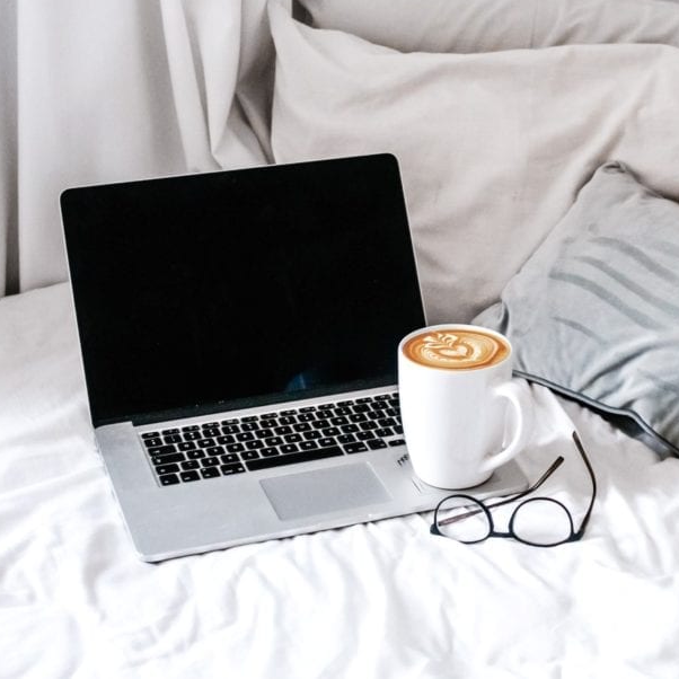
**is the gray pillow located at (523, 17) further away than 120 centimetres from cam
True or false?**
True

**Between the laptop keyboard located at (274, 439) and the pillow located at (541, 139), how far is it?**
49 centimetres

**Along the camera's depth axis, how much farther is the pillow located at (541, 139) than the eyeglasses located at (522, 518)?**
40 centimetres

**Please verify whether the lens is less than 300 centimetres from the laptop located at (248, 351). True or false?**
True

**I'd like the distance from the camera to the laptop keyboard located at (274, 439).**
188 centimetres

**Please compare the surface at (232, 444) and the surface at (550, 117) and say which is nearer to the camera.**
The surface at (232, 444)

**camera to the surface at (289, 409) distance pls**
194 centimetres

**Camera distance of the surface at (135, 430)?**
190 centimetres

